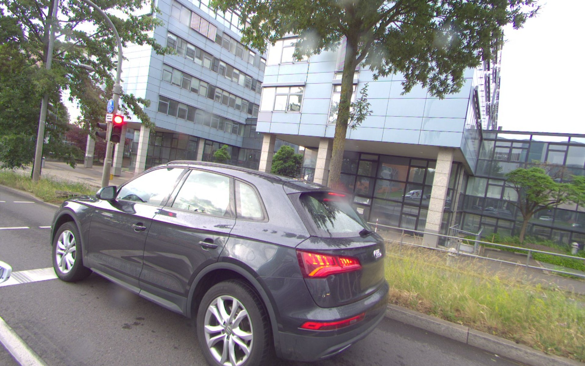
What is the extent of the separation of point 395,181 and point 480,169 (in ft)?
34.7

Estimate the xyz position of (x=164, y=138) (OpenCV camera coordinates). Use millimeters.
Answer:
(-17385, -6748, 40312)

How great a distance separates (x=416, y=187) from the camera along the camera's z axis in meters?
22.4

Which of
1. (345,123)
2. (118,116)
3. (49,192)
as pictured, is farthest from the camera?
(49,192)

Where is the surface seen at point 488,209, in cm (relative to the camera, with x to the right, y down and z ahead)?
(1774, 165, 2737)

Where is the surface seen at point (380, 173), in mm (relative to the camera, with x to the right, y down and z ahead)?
(6908, -1378, 23995)

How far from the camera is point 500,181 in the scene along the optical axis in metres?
27.2

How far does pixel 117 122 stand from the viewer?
9.13 m

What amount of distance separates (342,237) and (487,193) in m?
29.7

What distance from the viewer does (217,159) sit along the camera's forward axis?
121 ft

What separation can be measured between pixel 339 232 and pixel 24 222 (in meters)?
7.53

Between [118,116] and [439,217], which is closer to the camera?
[118,116]

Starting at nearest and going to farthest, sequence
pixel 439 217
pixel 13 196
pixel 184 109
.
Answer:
pixel 13 196, pixel 439 217, pixel 184 109

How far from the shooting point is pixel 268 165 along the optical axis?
23197mm

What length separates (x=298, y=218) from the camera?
2357mm

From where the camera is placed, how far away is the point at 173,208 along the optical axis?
2.99m

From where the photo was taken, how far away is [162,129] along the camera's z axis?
35983mm

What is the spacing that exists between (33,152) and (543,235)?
3492 centimetres

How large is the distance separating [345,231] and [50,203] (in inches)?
429

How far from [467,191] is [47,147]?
31.5 meters

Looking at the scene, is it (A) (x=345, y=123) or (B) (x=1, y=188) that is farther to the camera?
(B) (x=1, y=188)

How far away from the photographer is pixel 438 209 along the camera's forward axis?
53.4 feet

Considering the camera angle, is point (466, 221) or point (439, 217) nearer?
point (439, 217)
